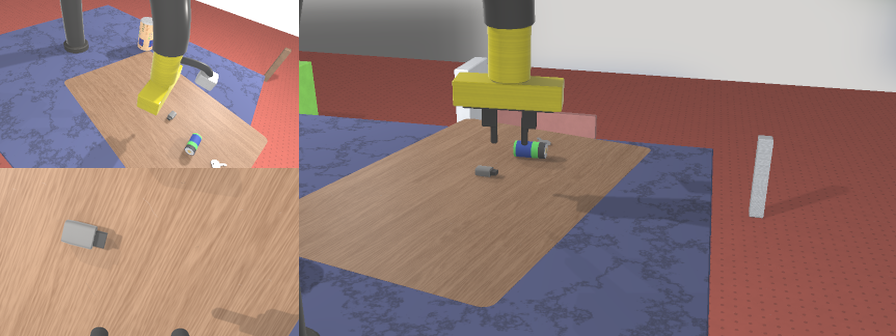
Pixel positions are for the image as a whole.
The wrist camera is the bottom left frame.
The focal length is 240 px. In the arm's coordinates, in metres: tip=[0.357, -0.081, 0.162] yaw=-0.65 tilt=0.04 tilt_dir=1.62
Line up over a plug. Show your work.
Plug: pixel (83, 235)
Going straight down, the gripper lands at: (136, 283)
Gap right in the image: about -0.040 m
Gap up in the image: about 0.041 m
Image right, in the arm's axes = (cos(yaw), sin(yaw)) = (cos(-0.65), sin(-0.65)) = (0.796, -0.605)
Image up, in the arm's axes = (-sin(yaw), cos(yaw)) = (0.605, 0.796)
Move = gap right * image right + gap up * image up = -0.040 * (0.796, -0.605) + 0.041 * (0.605, 0.796) = (-0.007, 0.057) m
New position = tip + move = (0.357, -0.081) + (-0.007, 0.057) = (0.350, -0.024) m
Distance to move = sqrt((-0.007)^2 + 0.057^2) = 0.057 m
Lined up to begin with (within 0.02 m)? 0.057 >= 0.02, so no
